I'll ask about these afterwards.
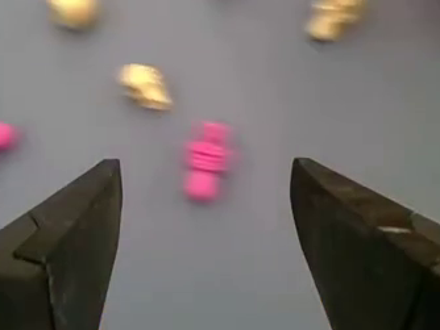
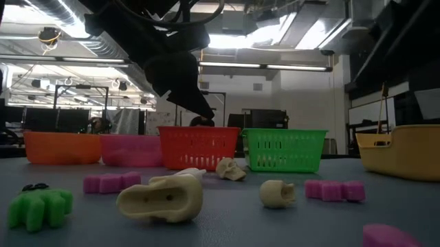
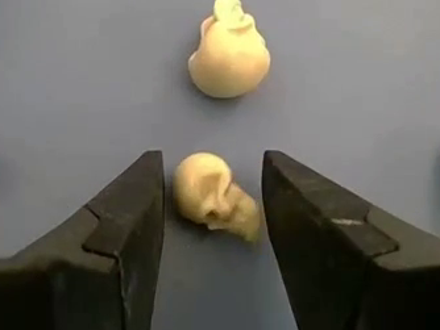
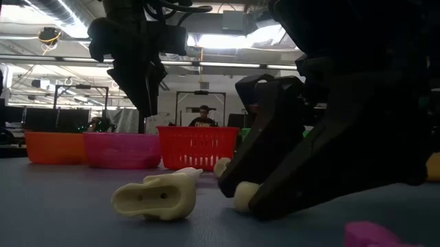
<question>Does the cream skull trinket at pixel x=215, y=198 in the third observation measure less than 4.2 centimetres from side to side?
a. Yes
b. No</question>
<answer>a</answer>
